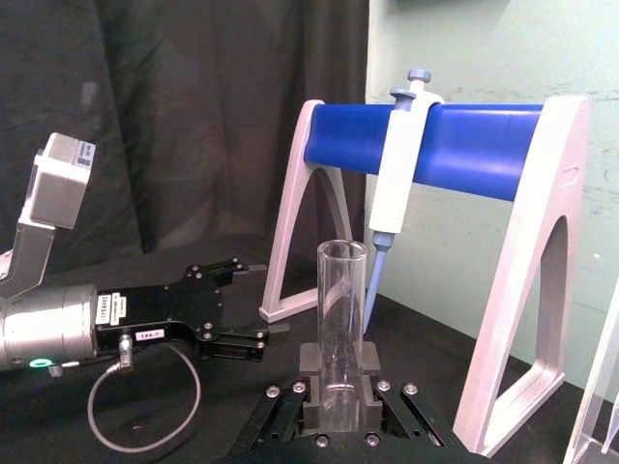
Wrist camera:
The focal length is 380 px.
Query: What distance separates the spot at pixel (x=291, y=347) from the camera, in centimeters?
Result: 44.9 cm
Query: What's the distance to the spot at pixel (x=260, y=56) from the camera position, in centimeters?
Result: 72.9 cm
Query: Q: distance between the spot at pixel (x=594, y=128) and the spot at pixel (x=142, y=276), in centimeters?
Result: 73.0 cm
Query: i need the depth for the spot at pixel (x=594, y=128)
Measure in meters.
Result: 0.557 m
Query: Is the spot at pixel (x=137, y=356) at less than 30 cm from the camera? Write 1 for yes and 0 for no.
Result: 0
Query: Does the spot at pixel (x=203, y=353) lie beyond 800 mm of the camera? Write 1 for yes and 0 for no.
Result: 0
